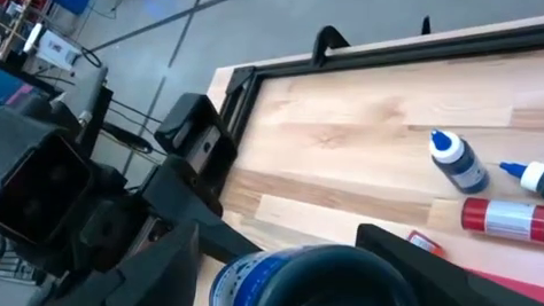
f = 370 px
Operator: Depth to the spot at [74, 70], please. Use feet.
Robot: 17.3 ft
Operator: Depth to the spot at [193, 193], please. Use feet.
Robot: 0.6 ft
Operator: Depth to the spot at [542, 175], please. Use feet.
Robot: 1.2 ft
